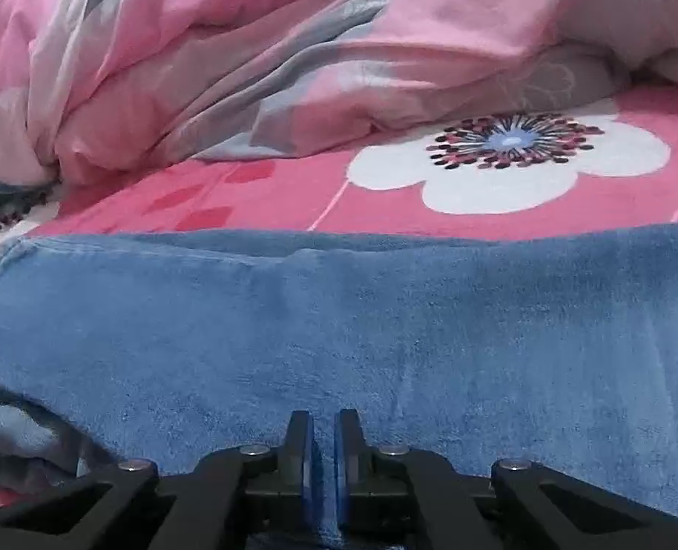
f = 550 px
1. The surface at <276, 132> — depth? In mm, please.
492
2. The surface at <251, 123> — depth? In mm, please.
510
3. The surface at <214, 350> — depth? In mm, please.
208
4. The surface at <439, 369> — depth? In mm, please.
176
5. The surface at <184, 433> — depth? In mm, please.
155
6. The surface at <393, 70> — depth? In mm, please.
436
